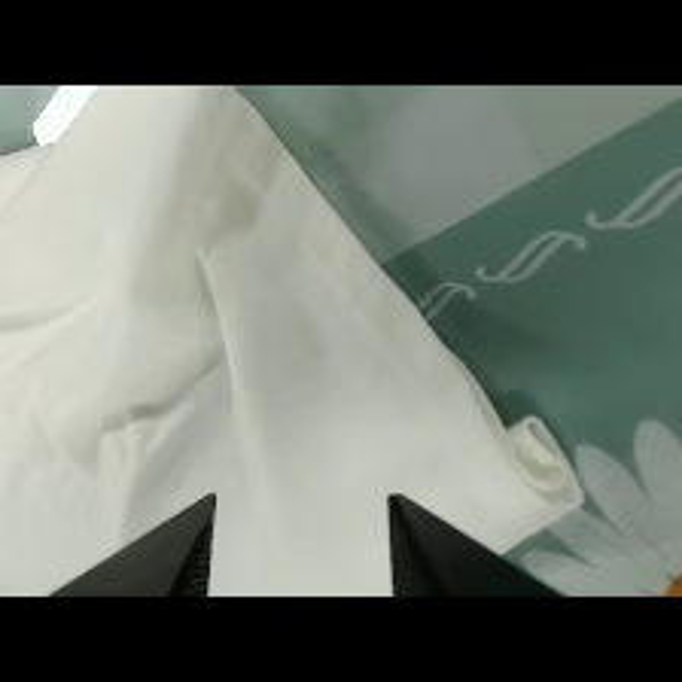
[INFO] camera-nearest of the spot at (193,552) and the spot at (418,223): The spot at (193,552)
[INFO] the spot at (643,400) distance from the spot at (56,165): 0.27m
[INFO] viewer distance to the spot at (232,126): 0.26m
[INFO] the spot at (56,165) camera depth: 0.33m
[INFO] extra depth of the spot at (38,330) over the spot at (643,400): 0.17m
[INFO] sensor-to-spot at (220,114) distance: 0.26m
